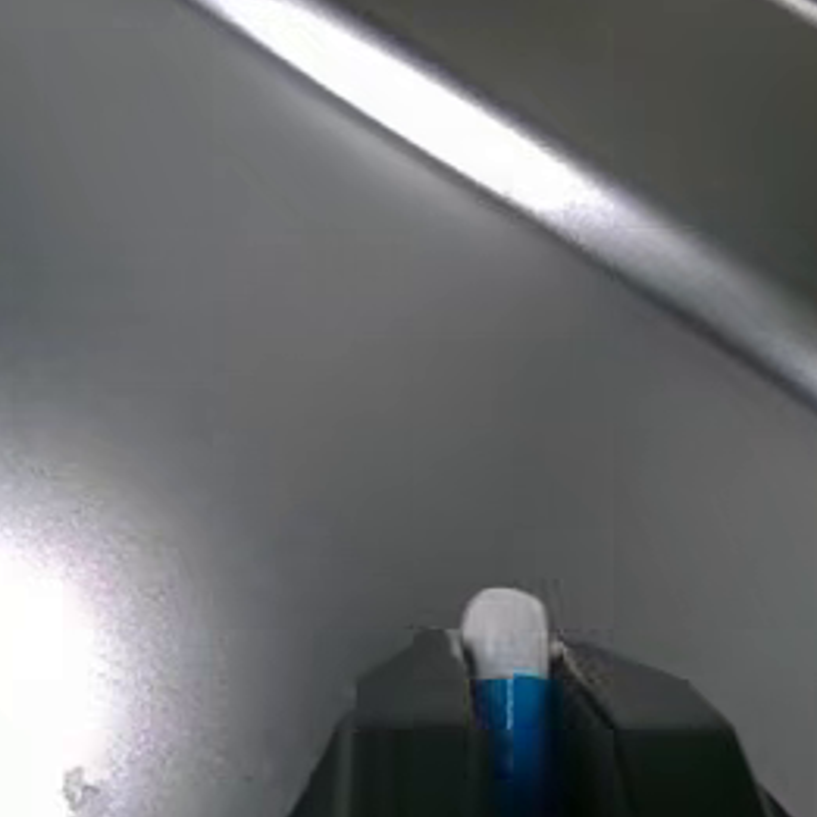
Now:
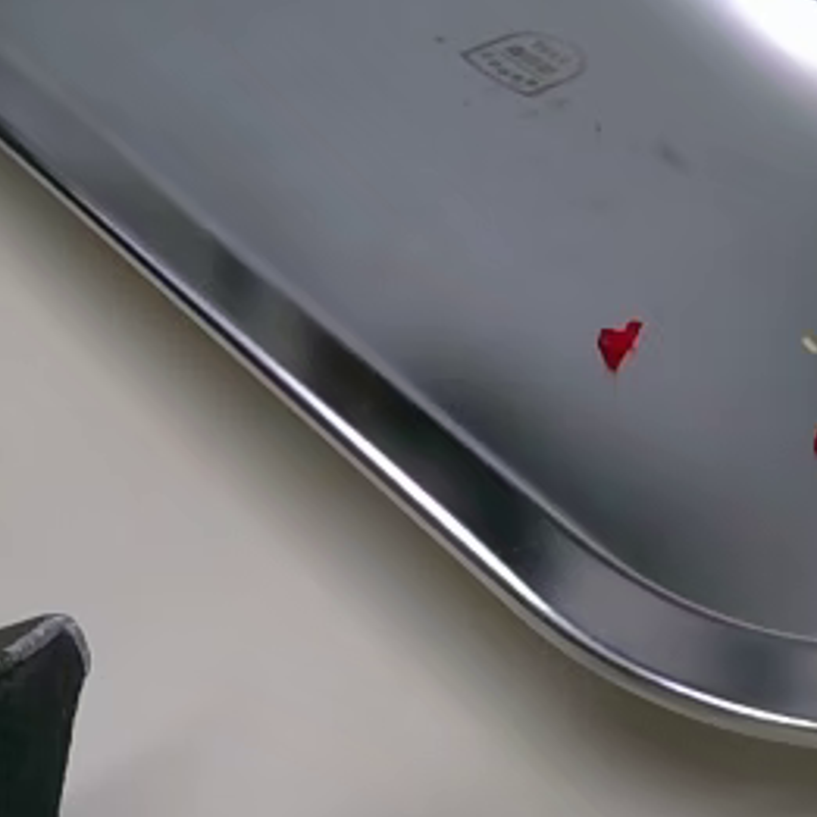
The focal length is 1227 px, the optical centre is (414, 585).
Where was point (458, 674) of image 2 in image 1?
out of view
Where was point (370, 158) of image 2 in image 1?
out of view
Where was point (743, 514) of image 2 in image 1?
out of view
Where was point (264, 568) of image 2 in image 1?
out of view
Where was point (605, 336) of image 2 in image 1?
out of view
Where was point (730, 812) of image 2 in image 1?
out of view
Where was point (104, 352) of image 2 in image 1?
out of view
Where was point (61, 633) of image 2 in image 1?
on the gripper
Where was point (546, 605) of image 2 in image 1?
out of view
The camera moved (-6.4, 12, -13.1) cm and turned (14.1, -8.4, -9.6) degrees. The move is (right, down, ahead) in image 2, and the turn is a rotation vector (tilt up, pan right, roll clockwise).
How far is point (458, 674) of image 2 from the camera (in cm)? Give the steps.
In image 1: out of view, so can't triangulate
Depth by eye: about 14.8 cm
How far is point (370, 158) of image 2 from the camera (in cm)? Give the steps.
In image 1: out of view, so can't triangulate
Depth by eye: about 22.2 cm
